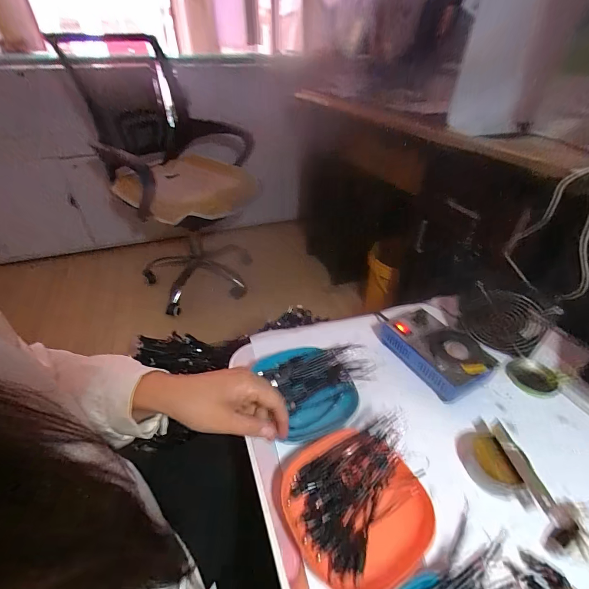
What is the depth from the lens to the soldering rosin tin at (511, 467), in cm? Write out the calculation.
Opposite edges: (475, 421), (549, 515)
Real span parallel to the image plane ≈ 14.2 cm
Span in the image = √((549 - 475)² + (515 - 421)²) = 120 px
Focal length ≈ 320 px
Depth = focal length · real span / span in the image = 320 · 14.2 / 120 = 37.9 cm
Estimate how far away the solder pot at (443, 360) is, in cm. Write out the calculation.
Opposite edges: (379, 313), (465, 395)
Real span parallel to the image plane ≈ 18.5 cm
Span in the image = √((465 - 379)² + (395 - 313)²) = 119 px
Depth = focal length · real span / span in the image = 320 · 18.5 / 119 = 49.7 cm
